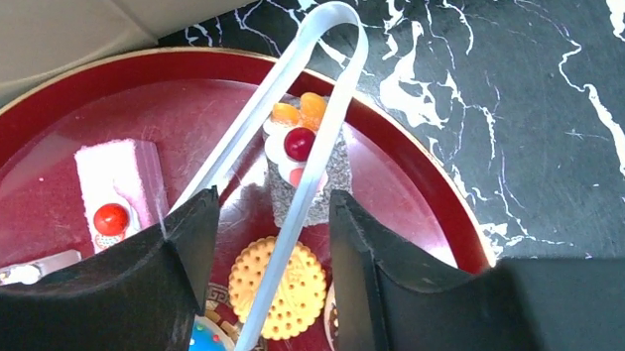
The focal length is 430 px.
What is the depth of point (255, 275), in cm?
20.9
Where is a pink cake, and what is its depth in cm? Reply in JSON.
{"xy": [118, 167], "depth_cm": 18.9}
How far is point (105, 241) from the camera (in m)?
0.182
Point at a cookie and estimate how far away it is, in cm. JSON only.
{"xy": [303, 289], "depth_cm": 20.9}
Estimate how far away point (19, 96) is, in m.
0.201
